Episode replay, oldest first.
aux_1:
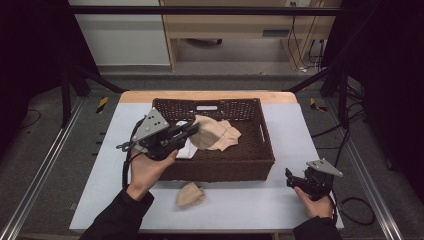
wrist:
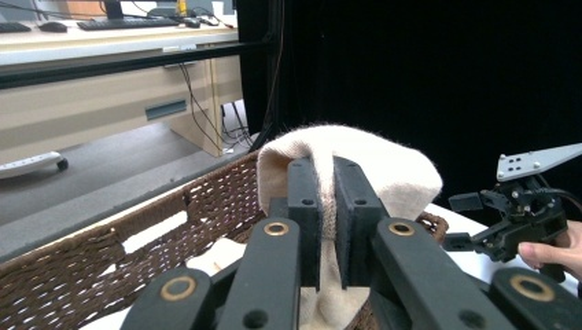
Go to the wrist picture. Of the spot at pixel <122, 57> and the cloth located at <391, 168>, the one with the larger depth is the spot at pixel <122, 57>.
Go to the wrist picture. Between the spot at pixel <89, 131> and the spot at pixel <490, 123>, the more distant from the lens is the spot at pixel <89, 131>.
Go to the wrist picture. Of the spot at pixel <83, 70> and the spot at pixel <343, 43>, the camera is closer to the spot at pixel <83, 70>.
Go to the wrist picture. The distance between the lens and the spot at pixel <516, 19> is 0.896 m.
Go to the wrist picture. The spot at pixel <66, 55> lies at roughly 1.085 m from the camera.
